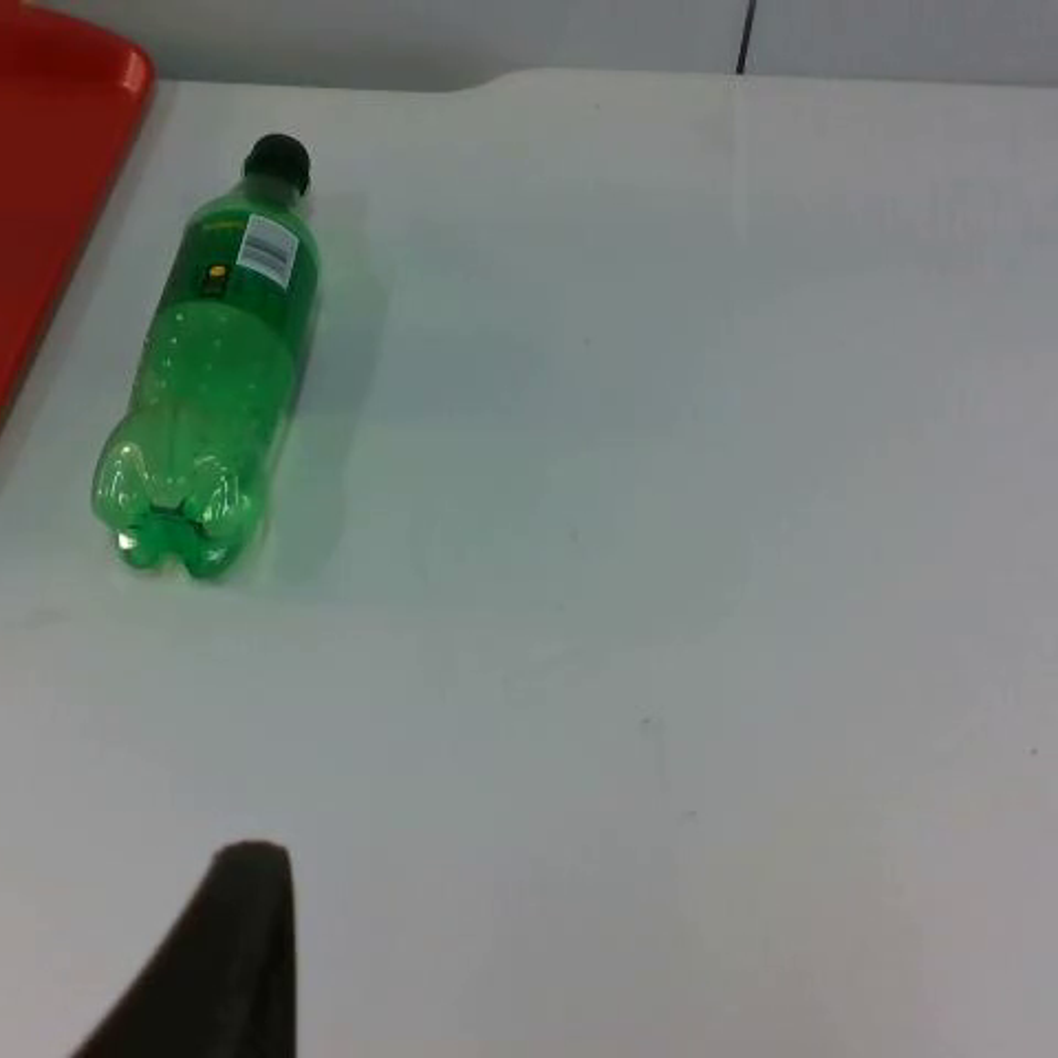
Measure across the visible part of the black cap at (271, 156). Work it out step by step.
Real size: about 2.8 cm
Edge pixels: (251, 150), (310, 169)
Apparent size = sqrt((310 - 251)^2 + (169 - 150)^2) = 62 px
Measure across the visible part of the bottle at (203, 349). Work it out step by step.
Real size: about 6.1 cm
Edge pixels: (149, 335), (298, 374)
Apparent size = sqrt((298 - 149)^2 + (374 - 335)^2) = 154 px
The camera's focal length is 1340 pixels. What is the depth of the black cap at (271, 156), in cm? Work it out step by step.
Depth = focal length * real size / apparent size = 1340 * 2.8 / 62 = 60.5 cm
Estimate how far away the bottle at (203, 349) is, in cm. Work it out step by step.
Depth = focal length * real size / apparent size = 1340 * 6.1 / 154 = 53.1 cm
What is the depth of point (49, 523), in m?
0.53
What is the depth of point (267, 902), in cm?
10.2
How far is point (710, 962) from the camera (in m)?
0.41
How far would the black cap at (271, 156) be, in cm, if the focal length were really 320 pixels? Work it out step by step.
Depth = focal length * real size / apparent size = 320 * 2.8 / 62 = 14.5 cm
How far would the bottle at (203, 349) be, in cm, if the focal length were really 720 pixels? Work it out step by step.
Depth = focal length * real size / apparent size = 720 * 6.1 / 154 = 28.5 cm
